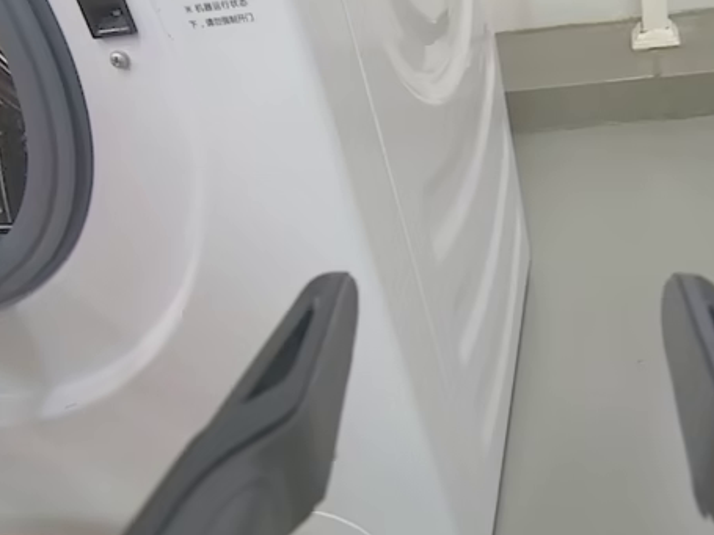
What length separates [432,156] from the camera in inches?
20.32

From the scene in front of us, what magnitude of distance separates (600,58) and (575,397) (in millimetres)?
691

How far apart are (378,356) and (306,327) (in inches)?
13.51

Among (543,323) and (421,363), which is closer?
(421,363)

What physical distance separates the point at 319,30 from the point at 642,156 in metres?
0.861

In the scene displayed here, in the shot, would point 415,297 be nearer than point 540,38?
Yes

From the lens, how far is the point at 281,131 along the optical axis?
0.367 m

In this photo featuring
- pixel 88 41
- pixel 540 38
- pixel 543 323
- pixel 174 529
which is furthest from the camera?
pixel 540 38

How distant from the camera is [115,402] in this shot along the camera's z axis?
51.8 centimetres

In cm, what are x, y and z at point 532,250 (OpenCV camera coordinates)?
(22.2, -2.2, 96.4)

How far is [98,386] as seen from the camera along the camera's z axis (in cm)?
52.5

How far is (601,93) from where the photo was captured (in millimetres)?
1156

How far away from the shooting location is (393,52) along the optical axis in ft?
1.467

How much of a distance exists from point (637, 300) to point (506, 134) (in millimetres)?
244

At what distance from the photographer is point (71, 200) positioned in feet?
1.483

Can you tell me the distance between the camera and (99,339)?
51.4cm

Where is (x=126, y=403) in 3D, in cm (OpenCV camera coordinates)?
(-14.4, 8.6, 51.8)

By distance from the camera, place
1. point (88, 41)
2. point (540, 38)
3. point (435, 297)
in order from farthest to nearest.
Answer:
point (540, 38) → point (435, 297) → point (88, 41)

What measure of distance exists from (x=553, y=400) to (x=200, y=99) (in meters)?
0.509

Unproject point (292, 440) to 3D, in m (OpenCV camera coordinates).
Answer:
(-0.007, 0.018, 0.085)

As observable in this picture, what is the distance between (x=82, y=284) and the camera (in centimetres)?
49.4

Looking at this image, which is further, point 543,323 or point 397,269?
point 543,323

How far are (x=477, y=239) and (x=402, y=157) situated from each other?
8.02 inches
